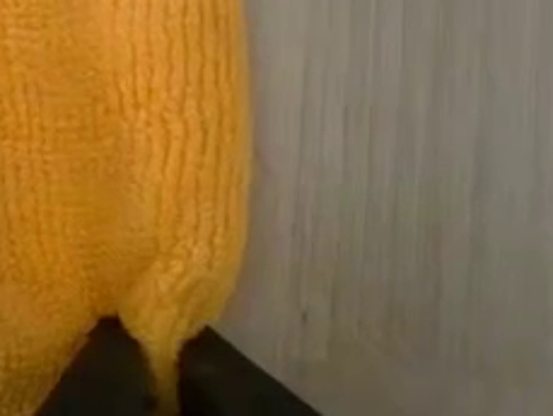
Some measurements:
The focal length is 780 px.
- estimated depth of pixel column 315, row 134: 104 mm.
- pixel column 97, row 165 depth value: 103 mm.
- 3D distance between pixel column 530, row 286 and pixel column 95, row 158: 56 mm.
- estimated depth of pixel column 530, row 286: 104 mm.
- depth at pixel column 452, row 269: 104 mm.
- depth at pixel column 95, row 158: 103 mm.
